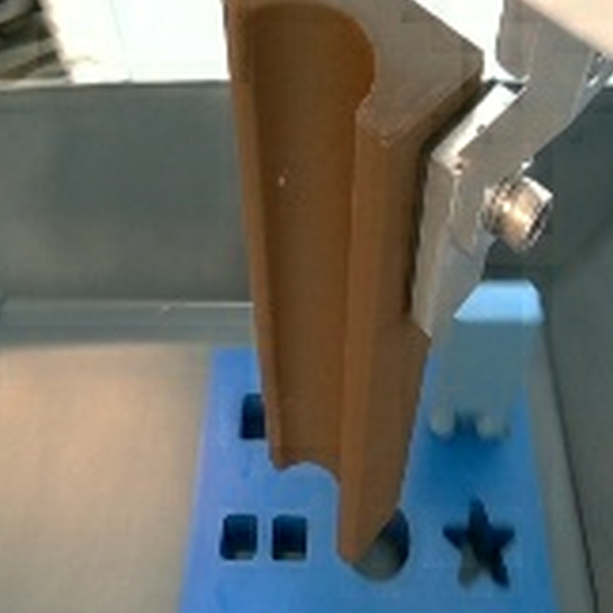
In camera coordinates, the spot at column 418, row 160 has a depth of eleven centimetres.
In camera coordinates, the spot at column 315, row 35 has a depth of twelve centimetres.
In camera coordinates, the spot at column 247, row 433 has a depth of forty-four centimetres.
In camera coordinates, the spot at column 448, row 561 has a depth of thirty-six centimetres.
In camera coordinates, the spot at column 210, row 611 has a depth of thirty-six centimetres.
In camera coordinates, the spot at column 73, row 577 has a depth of forty-two centimetres.
